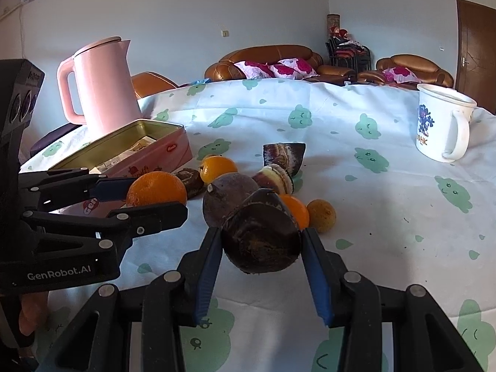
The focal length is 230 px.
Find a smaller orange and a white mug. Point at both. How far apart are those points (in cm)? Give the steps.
Smaller orange: pixel (213, 167), depth: about 22.7 cm
White mug: pixel (446, 110), depth: about 21.2 cm
Offset in the image plane: about 29.7 cm
Depth offset = 22.7 - 21.2 = 1.5 cm
Total distance = sqrt(offset in the image plane^2 + depth offset^2) = sqrt(29.7^2 + 1.5^2) = 29.7 cm
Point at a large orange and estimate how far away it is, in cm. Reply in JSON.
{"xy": [155, 187], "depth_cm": 14.5}
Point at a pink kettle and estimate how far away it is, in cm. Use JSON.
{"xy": [99, 68], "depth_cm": 34.3}
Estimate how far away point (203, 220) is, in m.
0.204
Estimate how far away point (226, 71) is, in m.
2.444
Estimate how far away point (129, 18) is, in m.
1.753
